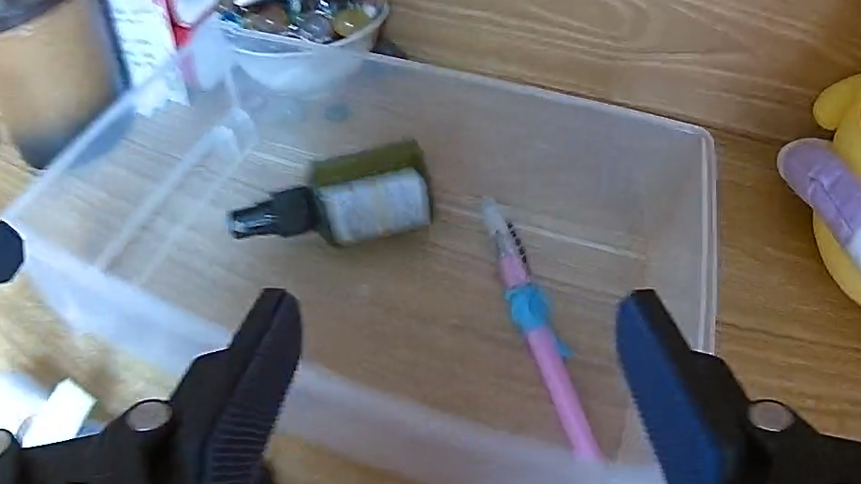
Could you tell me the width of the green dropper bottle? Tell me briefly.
I'd put it at 40 mm.

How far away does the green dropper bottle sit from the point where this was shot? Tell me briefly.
Roughly 254 mm from the viewpoint.

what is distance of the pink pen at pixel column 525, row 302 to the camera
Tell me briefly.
Looks like 239 mm.

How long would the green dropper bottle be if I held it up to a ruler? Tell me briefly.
Somewhere around 95 mm.

